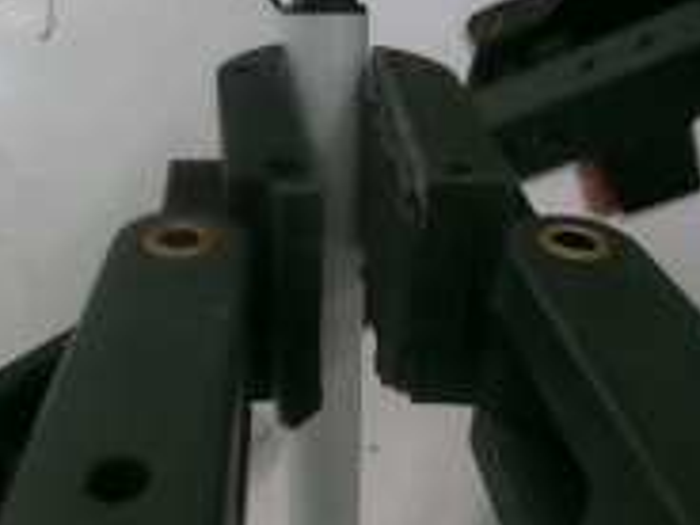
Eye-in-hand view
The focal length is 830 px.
Q: How far into the scene is the whiteboard marker located at x=332, y=104, counting from the camera, in inches?
A: 4
Q: Find the depth of pixel x=519, y=439. Answer in inches.
A: 3
Q: From the camera's point of view, is pixel x=496, y=302 or pixel x=203, y=374 farther away?
A: pixel x=496, y=302
Q: Between the whiteboard marker located at x=332, y=104 and pixel x=70, y=211, how far is it, in inches?
A: 5
Q: Estimate the camera's range to pixel x=70, y=211. Answer in inches.
A: 8
